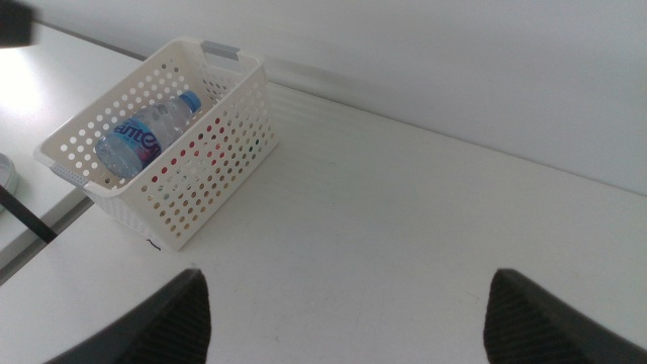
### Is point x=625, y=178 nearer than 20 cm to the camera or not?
No

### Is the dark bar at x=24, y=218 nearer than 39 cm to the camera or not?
No

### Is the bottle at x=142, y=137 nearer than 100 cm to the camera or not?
Yes

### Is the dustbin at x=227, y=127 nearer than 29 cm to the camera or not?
No

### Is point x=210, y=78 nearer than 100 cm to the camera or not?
Yes

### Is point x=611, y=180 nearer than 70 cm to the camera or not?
Yes

